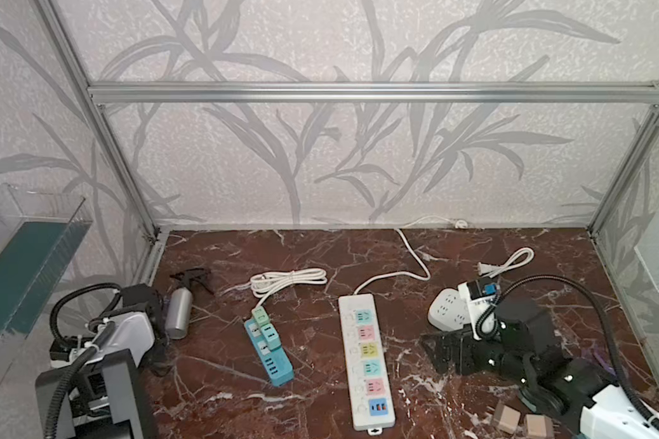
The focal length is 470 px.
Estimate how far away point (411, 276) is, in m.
1.103
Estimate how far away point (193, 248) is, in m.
1.214
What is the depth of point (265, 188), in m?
1.194
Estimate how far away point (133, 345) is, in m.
0.602
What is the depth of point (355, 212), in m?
1.260
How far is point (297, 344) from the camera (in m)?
1.024
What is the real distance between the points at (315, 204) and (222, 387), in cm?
52.9
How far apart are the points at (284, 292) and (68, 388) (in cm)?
64.3
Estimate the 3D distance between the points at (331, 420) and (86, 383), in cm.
50.1
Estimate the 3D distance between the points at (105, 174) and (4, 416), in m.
0.556
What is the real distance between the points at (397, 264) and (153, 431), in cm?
76.1
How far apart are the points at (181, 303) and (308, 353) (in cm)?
31.1
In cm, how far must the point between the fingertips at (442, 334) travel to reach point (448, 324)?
21.1
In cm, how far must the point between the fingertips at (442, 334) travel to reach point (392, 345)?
22.3
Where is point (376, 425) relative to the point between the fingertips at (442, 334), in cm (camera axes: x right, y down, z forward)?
-11.3, 18.6, 7.5
